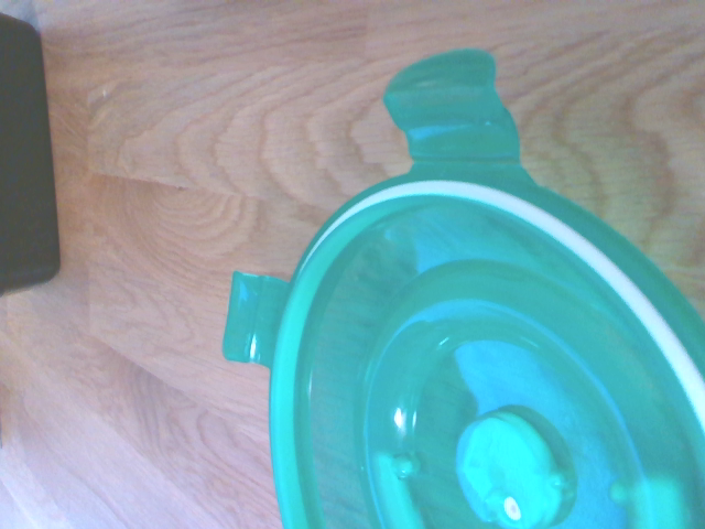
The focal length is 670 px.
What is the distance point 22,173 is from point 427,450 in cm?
34.1

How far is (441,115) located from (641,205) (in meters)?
0.063

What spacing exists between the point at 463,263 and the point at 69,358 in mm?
347

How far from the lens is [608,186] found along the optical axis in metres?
0.156

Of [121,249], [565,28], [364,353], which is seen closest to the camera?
[565,28]

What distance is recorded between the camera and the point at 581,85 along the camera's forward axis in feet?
0.522

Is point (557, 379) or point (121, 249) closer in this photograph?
point (557, 379)

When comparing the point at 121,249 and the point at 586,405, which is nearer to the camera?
the point at 586,405

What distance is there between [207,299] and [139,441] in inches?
4.67

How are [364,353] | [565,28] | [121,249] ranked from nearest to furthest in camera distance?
1. [565,28]
2. [364,353]
3. [121,249]

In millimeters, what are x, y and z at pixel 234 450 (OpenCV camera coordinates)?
(-53, 84, 294)

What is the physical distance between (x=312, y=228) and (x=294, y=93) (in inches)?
1.95

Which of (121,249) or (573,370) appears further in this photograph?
(121,249)

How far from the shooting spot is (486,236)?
7.03 inches

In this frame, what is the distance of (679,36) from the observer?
14.2 cm

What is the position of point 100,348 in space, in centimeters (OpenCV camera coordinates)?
(-15.2, 5.4, 40.4)

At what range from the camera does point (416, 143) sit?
7.74 inches

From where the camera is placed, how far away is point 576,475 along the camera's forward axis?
6.50 inches

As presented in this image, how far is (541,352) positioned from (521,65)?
0.073m

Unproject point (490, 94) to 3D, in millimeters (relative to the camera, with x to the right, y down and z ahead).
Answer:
(36, -44, 178)

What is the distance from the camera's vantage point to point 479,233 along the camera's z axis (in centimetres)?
18.0

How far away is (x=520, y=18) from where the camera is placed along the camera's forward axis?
0.559 ft

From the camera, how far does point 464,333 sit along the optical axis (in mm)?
189
